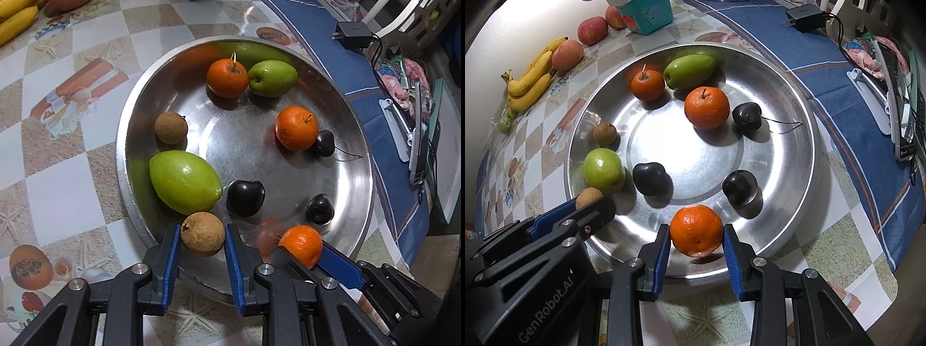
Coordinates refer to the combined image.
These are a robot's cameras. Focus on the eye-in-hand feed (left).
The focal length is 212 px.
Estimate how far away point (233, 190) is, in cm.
14.9
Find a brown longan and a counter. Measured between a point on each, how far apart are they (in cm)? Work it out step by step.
Brown longan: at (202, 233), depth ≈ 10.9 cm
Counter: at (59, 192), depth ≈ 14.4 cm
Gap in the image plane ≈ 11.7 cm
Depth gap = 14.4 − 10.9 = 3.5 cm
Straight-line distance = √(gap in the image plane² + depth gap²) = √(11.7² + 3.5²) = 12.2 cm
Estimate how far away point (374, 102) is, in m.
0.241
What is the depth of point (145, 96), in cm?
14.5
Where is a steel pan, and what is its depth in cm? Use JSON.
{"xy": [364, 178], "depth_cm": 16.5}
